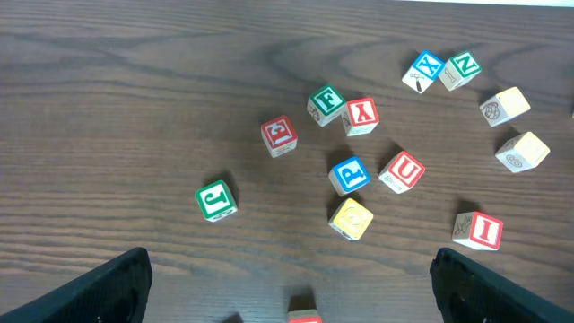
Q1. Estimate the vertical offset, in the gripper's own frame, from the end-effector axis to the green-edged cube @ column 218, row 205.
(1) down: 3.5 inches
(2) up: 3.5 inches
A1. 1

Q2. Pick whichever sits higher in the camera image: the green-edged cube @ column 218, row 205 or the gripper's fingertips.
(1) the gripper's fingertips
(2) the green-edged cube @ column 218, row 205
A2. 2

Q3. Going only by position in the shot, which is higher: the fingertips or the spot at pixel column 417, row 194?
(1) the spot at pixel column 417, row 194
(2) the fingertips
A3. 1

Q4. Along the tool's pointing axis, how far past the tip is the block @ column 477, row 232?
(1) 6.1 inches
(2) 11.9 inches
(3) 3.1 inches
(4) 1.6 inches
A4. 1

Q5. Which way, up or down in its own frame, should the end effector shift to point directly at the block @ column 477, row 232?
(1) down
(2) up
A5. 1

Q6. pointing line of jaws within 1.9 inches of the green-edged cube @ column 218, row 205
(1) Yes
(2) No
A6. 2

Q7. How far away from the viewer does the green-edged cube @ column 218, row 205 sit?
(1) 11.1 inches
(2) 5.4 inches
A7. 1

